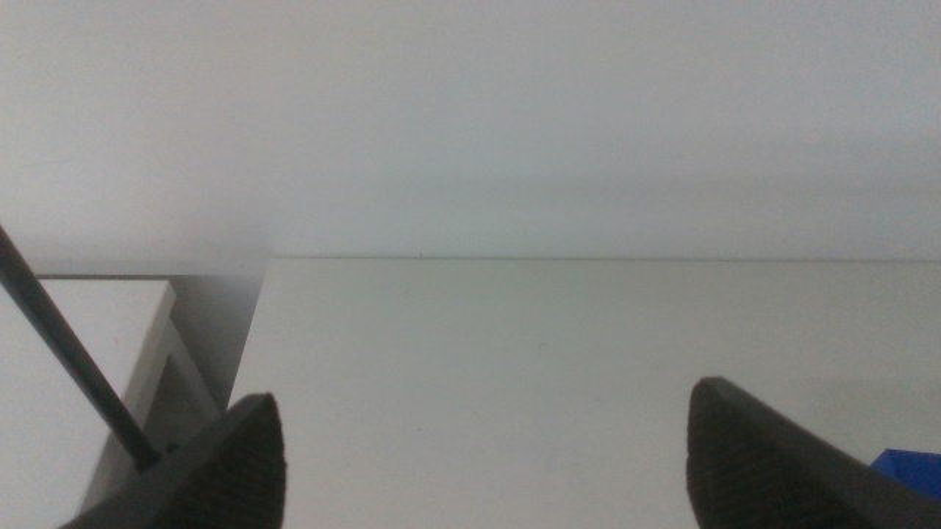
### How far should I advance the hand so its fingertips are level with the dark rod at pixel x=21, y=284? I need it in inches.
11.6 in.

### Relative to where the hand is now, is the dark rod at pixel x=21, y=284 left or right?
Left.

